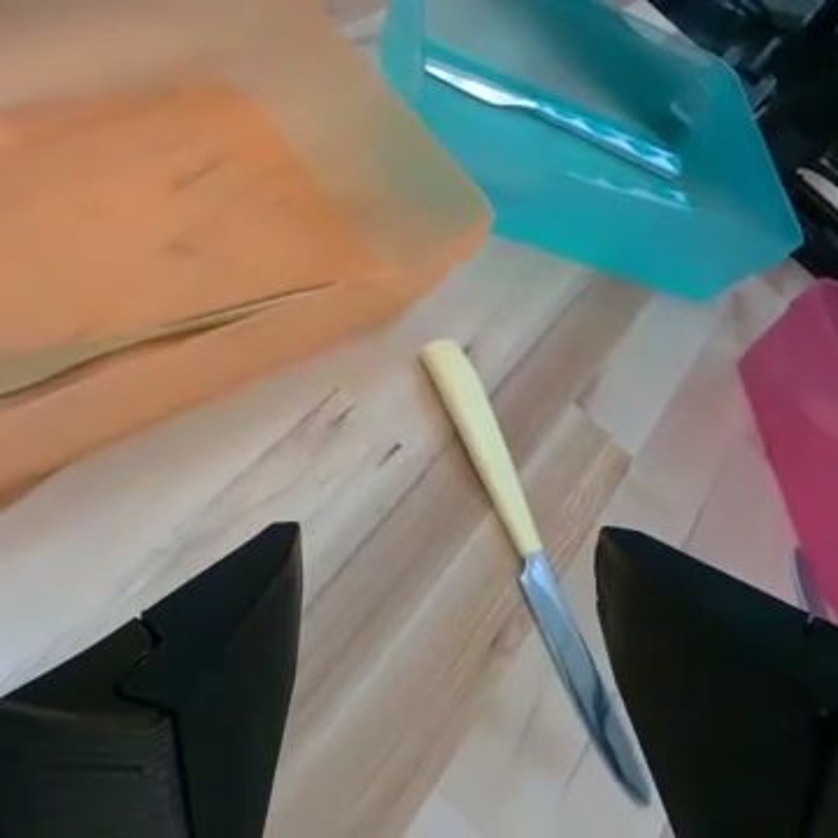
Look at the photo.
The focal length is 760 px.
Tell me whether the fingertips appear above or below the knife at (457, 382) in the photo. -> below
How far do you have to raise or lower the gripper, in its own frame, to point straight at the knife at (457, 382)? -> 1.8 inches down
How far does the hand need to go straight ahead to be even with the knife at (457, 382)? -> 9.6 inches
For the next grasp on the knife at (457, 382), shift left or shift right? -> right
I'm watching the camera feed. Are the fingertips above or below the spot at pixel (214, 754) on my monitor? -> above
